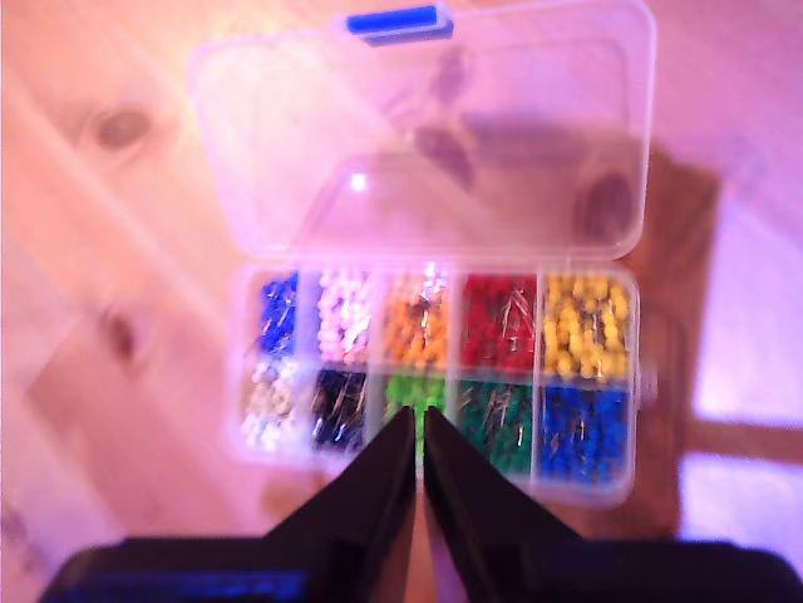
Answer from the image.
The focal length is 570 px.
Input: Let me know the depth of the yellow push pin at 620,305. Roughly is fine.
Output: 161 millimeters
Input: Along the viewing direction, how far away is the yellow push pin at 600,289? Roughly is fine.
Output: 163 millimeters
